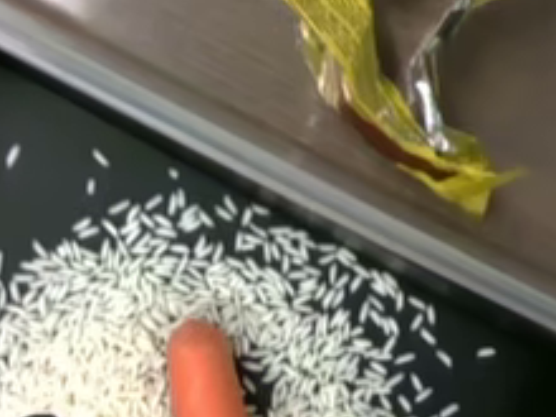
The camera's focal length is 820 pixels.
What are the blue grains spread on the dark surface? The grains are white, not blue.
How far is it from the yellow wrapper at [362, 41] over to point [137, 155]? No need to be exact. 8 cm
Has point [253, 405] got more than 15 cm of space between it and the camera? yep
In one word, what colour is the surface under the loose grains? Black
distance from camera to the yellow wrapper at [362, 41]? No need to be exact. 22 cm
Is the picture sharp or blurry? The picture is somewhat soft and blurry, so fine details are not crisp.
